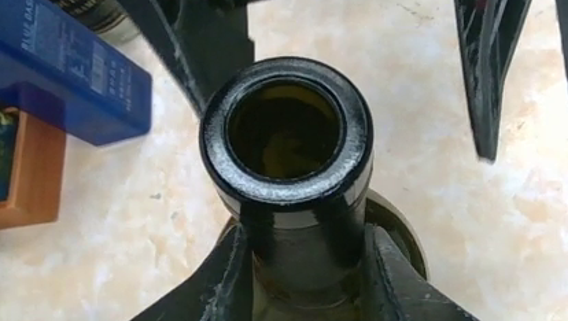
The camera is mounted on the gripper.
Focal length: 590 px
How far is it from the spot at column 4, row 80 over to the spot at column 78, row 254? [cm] approximately 16.0 cm
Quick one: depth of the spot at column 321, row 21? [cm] approximately 46.8 cm
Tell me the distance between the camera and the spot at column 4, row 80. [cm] approximately 40.7 cm
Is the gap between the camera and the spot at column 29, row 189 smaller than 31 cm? no
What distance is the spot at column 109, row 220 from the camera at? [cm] approximately 49.3 cm
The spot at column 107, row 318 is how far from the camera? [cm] approximately 46.4 cm
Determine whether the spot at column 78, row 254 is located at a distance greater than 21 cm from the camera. yes
